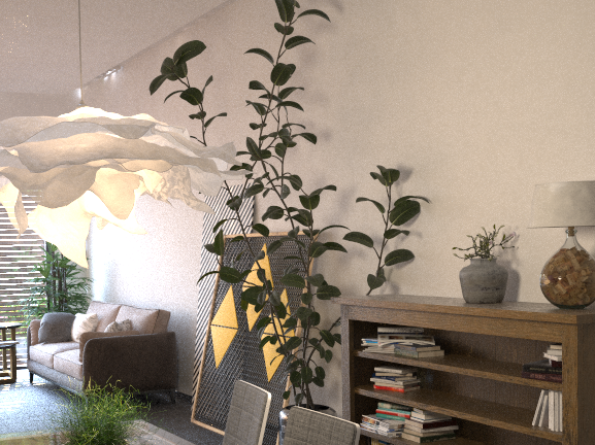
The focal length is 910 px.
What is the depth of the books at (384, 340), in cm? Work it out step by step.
Edge pixels: (361, 342), (406, 337)
True span: about 27.1 cm
Span in the image = sqrt((406 - 361)^2 + (342 - 337)^2) = 45 px
Depth = focal length * true span / span in the image = 910 * 27.1 / 45 = 548.0 cm
